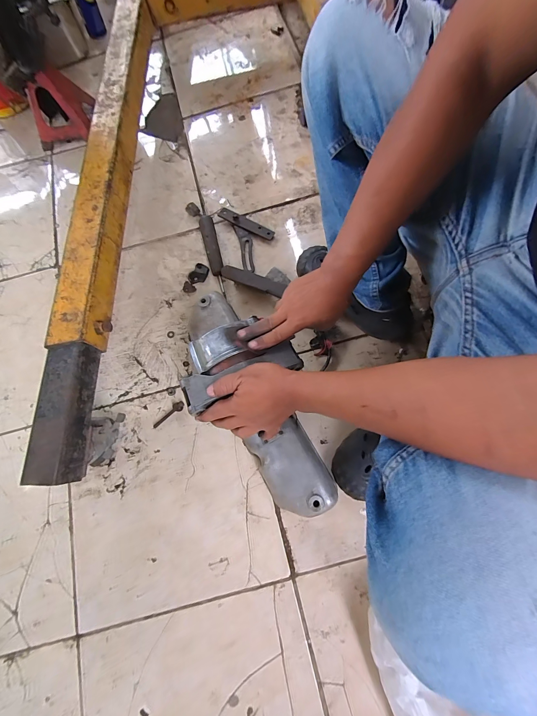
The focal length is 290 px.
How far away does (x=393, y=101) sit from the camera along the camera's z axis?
329 mm

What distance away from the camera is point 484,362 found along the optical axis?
0.22 meters

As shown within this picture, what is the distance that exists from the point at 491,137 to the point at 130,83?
803mm

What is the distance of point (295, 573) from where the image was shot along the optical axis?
53.3 centimetres

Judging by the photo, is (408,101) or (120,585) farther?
(120,585)

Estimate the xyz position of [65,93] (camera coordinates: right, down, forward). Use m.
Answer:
(-0.562, -0.734, 0.806)

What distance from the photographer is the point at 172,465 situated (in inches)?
23.54

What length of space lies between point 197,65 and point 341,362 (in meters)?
1.11

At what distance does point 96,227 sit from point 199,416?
44.7 cm

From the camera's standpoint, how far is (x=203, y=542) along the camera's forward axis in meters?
0.56

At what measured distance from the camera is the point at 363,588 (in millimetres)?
517

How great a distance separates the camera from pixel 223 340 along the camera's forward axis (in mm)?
429

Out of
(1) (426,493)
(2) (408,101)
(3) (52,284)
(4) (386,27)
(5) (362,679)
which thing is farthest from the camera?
(3) (52,284)

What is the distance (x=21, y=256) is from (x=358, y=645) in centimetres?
113.7

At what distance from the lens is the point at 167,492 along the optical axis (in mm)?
583

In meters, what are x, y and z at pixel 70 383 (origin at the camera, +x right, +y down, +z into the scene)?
(-0.335, 0.043, 0.493)

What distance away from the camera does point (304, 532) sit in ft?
1.81

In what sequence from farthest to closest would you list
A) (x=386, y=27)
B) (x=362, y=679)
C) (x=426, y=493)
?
(x=362, y=679) > (x=386, y=27) > (x=426, y=493)

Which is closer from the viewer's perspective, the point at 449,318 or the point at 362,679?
the point at 449,318

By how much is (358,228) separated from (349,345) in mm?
333

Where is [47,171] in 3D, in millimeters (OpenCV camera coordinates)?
(-651, -550, 858)

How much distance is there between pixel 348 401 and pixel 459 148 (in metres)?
0.27
